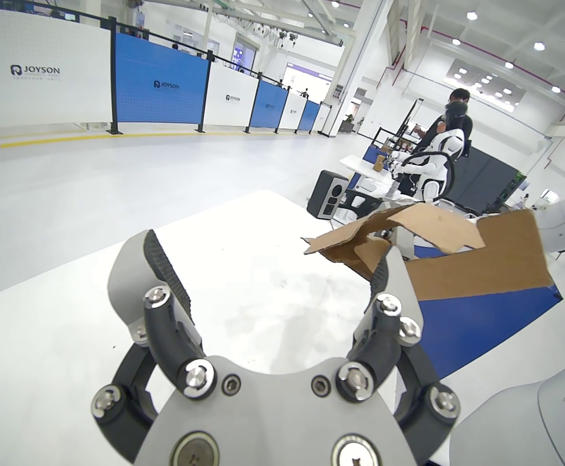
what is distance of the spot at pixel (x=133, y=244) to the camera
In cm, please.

9.0cm

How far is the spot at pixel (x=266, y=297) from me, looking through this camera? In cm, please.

44.0cm

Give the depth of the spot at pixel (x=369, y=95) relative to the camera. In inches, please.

238.7in

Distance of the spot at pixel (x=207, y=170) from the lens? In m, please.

2.503m

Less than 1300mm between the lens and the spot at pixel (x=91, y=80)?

no

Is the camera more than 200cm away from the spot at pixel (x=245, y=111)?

yes

